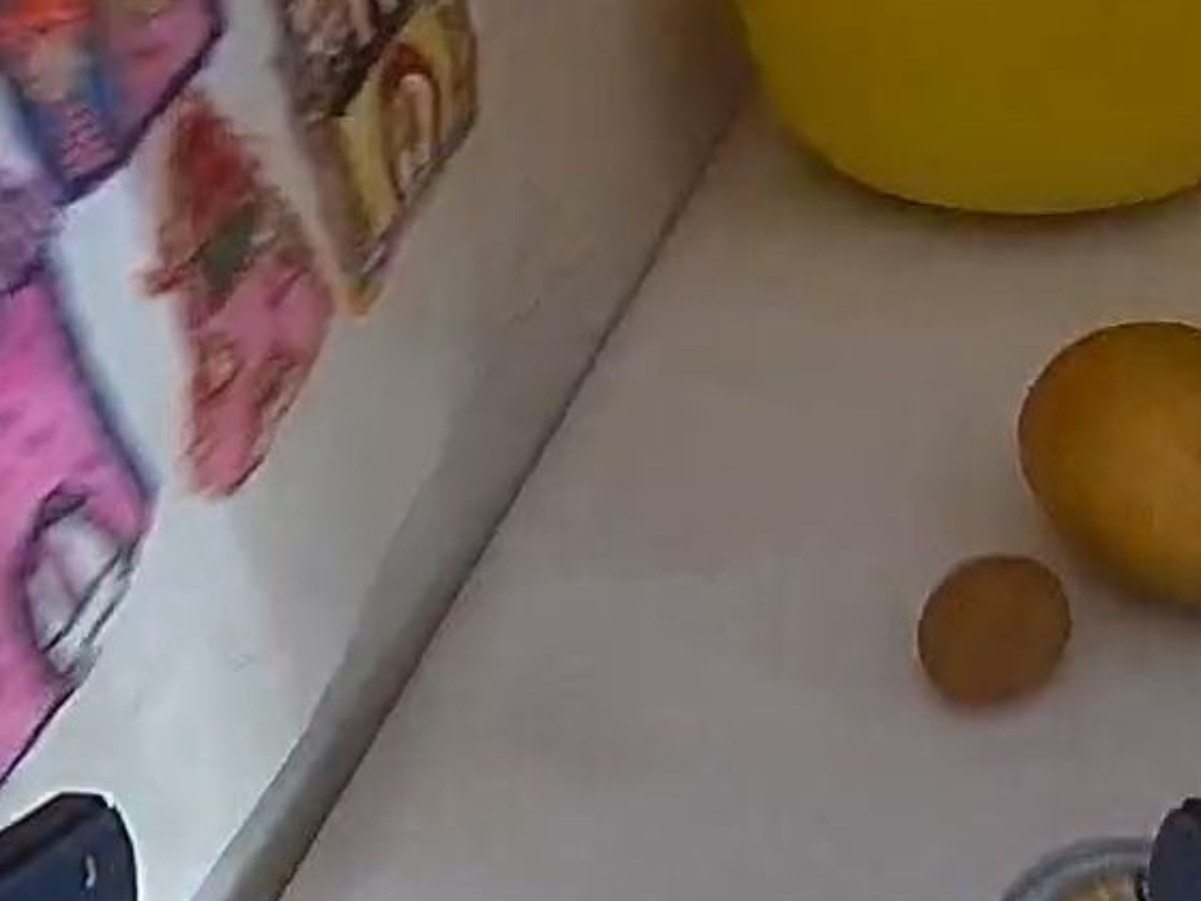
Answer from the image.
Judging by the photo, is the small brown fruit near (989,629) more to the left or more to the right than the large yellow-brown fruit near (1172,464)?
left

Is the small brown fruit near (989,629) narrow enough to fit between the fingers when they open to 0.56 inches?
no

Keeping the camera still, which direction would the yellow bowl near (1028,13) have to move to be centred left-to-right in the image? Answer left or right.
left

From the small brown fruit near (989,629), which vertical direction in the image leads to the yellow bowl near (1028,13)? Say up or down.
up

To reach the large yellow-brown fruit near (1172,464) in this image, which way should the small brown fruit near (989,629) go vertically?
up

